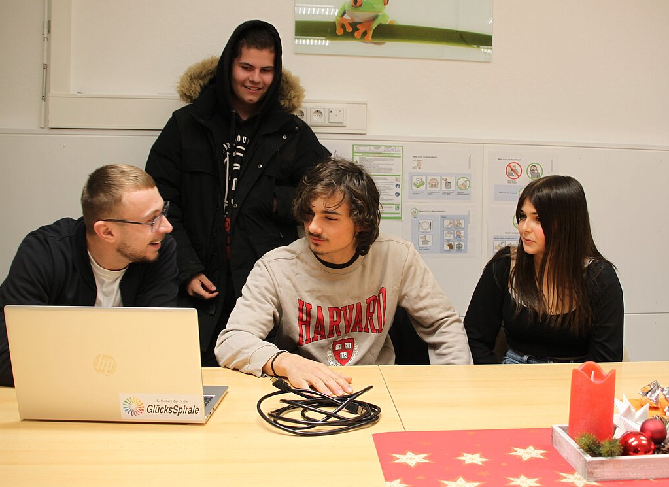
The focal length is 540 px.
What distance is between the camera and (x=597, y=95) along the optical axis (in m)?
2.63

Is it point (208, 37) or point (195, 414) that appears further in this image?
point (208, 37)

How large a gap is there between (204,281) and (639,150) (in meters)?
2.14

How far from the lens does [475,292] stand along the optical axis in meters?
1.94

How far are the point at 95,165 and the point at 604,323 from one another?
206 cm

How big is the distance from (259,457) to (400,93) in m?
1.93

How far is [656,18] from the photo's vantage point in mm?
2638

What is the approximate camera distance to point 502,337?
192 centimetres

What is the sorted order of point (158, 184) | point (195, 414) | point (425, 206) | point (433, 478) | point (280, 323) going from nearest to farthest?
1. point (433, 478)
2. point (195, 414)
3. point (280, 323)
4. point (158, 184)
5. point (425, 206)

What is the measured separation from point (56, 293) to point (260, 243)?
81 centimetres

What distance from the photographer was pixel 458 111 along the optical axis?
2.52 meters

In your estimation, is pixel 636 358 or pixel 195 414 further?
pixel 636 358

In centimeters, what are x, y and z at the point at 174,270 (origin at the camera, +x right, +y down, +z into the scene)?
(-50, 8, 168)

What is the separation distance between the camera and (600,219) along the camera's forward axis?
8.60 feet

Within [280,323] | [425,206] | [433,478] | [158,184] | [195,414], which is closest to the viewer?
[433,478]

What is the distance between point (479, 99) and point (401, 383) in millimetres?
1663

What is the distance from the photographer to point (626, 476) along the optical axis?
862 mm

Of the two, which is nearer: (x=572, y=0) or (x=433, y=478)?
(x=433, y=478)

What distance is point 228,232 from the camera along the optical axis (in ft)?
6.99

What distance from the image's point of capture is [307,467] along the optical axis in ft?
2.93

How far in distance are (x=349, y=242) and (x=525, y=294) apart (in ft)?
2.08

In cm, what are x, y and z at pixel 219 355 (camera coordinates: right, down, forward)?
(-31, 30, 144)

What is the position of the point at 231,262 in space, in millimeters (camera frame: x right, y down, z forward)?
(-406, 74, 2114)
